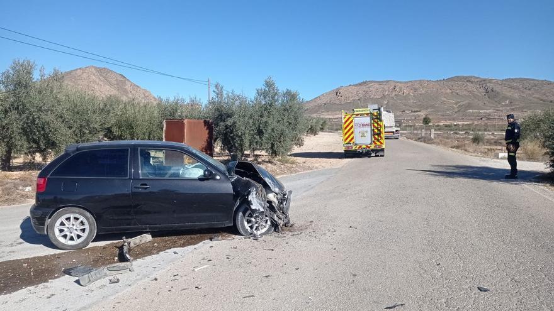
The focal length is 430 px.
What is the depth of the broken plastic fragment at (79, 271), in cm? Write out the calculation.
Opposite edges: (64, 273), (94, 268)
True size ≈ 39.8 cm
Apparent size = √((94 - 64)² + (273 - 268)²) = 30 px
Depth = focal length × true size / apparent size = 430 × 39.8 / 30 = 570.5 cm
